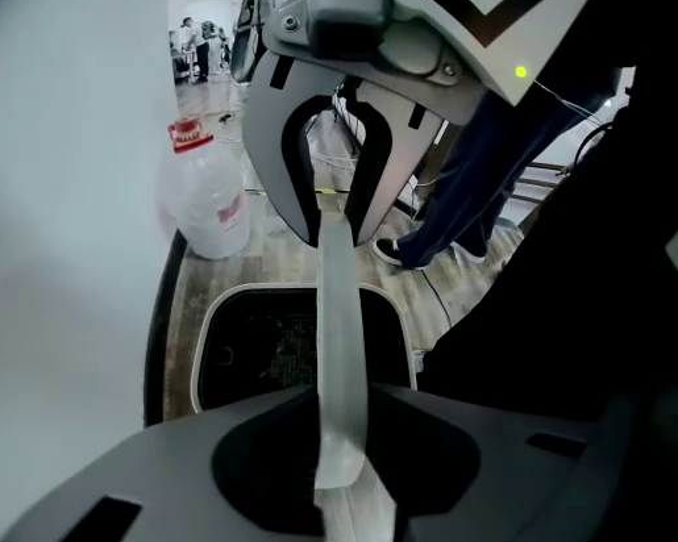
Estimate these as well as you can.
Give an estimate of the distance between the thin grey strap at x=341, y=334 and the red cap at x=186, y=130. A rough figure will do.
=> Straight line: 70 centimeters.
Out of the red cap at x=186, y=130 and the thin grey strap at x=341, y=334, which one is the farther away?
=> The red cap is further away.
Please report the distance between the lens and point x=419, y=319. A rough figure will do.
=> It's roughly 82 centimeters from the lens.
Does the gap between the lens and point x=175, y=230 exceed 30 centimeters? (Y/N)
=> Y
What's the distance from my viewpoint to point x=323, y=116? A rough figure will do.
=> 202 centimeters.
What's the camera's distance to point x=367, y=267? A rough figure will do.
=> Point x=367, y=267 sits about 92 centimeters away.
